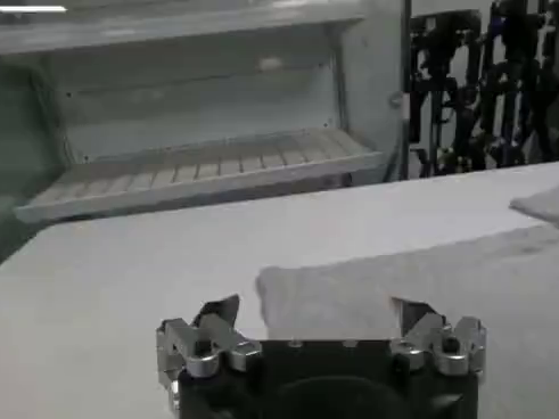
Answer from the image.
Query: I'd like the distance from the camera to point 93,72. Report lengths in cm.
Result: Approx. 114.5 centimeters.
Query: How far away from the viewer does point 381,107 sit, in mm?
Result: Approx. 934 millimeters.
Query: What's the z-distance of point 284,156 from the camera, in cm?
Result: Approx. 107.2 centimeters.
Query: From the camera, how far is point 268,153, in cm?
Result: Approx. 110.6 centimeters.
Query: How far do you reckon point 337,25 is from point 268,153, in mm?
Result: Approx. 442 millimeters.
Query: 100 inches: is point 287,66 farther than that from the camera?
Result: No.
